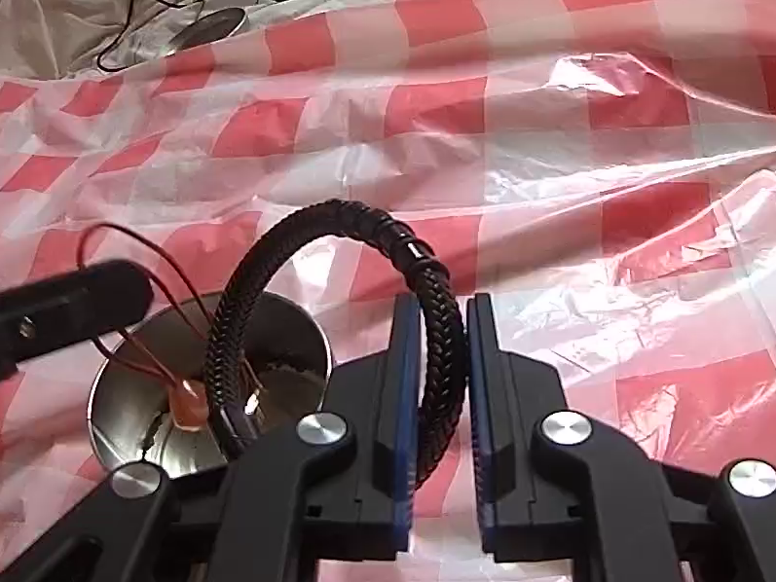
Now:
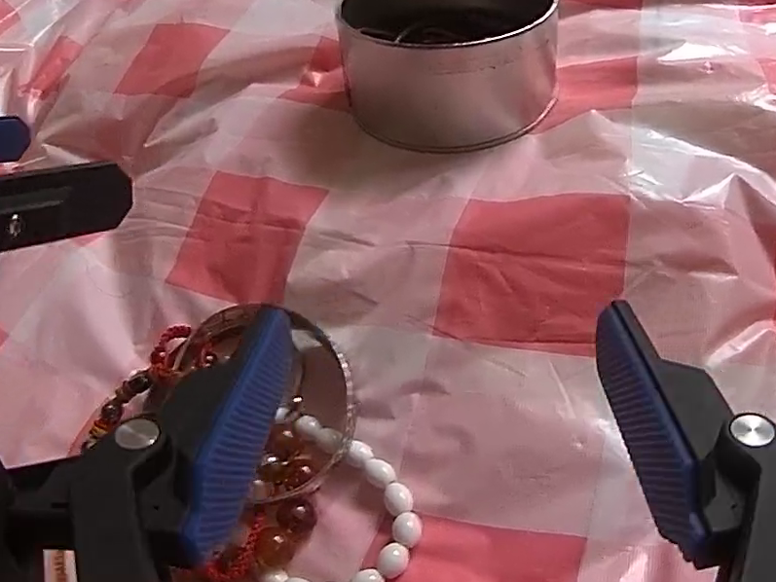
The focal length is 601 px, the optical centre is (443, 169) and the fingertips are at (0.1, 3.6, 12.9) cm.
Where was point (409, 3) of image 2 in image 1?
[191, 329]
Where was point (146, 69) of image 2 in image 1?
out of view
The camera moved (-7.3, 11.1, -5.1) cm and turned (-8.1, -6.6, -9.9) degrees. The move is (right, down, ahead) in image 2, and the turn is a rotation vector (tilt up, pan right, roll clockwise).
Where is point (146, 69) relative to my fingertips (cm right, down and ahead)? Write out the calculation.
In image 1: out of view, so can't triangulate
Estimated depth ≈ 31.1 cm
Right of the camera ≈ -17.0 cm
Down from the camera ≈ -5.7 cm
Offset = (right, down, depth) - fingertips = (-17.0, -5.7, 31.1) - (0.1, 3.6, 12.9) = (-17.1, -9.3, 18.2) cm
Is that point where the fingertips would close? no
